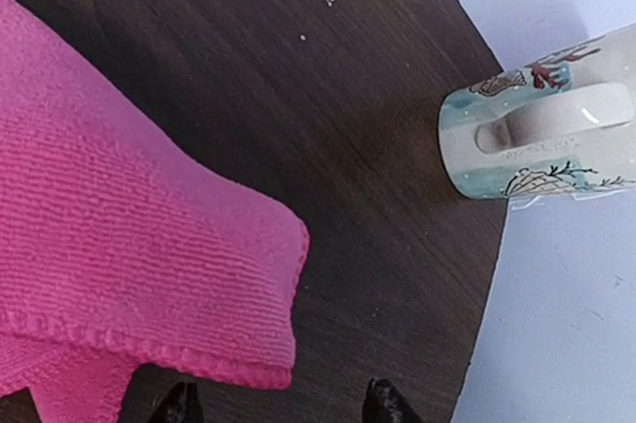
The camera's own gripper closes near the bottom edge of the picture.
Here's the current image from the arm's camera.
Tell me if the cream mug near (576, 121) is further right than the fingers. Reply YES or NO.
YES.
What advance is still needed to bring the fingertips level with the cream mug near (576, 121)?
85 mm.
